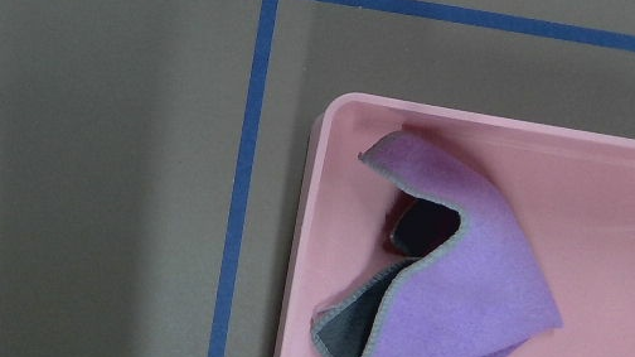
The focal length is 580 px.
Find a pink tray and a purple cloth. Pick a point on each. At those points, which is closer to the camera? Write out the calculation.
Pink tray: pixel (585, 192), depth ~ 37.5 cm
Purple cloth: pixel (454, 309), depth ~ 32.6 cm
Comparison: 32.6 < 37.5
Closer to the camera: purple cloth
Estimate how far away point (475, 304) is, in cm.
32.5
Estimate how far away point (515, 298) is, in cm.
32.7
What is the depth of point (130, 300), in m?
0.36
